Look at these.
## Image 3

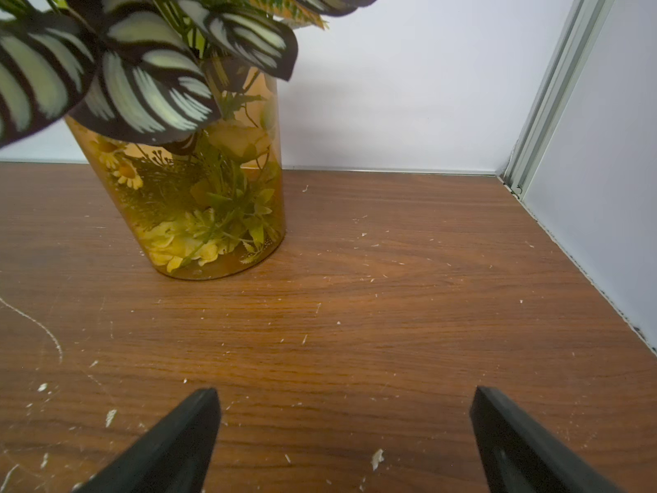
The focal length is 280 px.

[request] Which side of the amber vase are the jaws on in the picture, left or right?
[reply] right
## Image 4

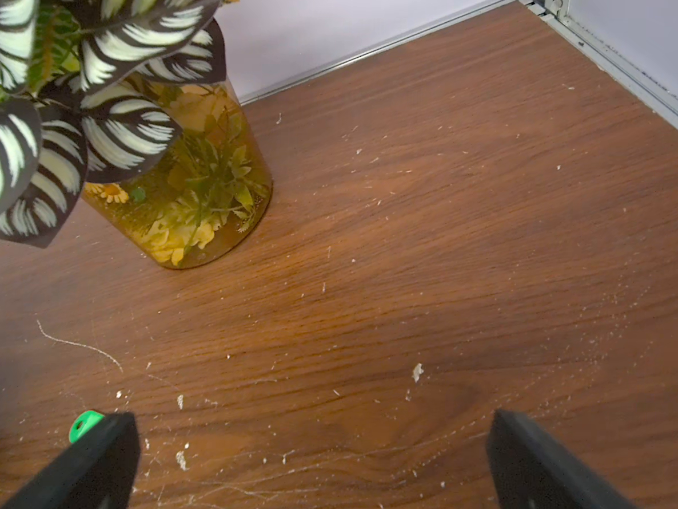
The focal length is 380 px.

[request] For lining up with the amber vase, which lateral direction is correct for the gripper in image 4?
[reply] left
